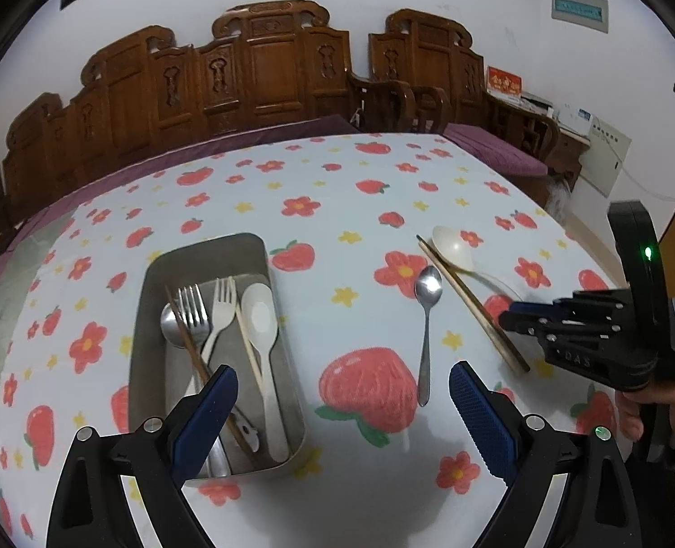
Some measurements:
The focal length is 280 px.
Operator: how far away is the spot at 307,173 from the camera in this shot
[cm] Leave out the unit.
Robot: 46.6
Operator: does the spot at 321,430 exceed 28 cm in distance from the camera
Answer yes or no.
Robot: No
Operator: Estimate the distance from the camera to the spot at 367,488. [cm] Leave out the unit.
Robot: 14.9
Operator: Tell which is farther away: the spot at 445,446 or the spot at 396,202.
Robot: spot at 396,202
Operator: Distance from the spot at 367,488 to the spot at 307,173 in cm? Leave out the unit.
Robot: 46.1
